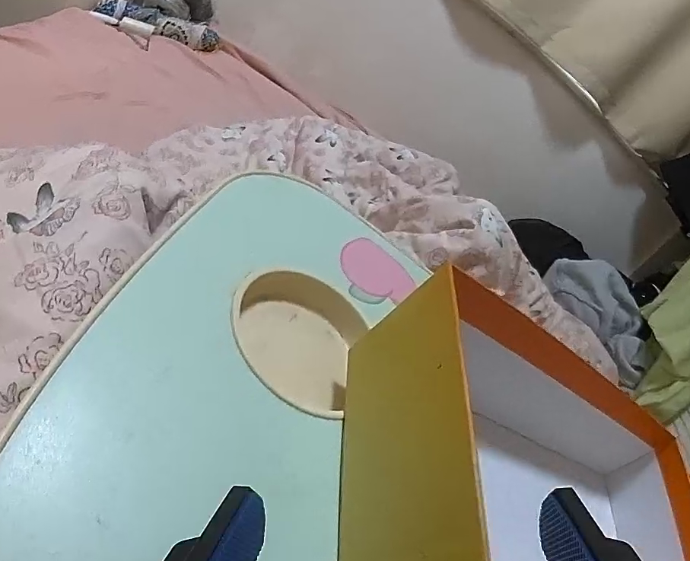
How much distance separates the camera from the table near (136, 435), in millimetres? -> 152
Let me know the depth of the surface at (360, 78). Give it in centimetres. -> 132.7
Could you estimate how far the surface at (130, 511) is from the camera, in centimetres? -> 13.0
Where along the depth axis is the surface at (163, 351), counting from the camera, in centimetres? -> 18.7
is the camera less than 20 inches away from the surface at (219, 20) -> nope
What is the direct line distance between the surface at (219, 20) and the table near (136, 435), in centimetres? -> 147.3
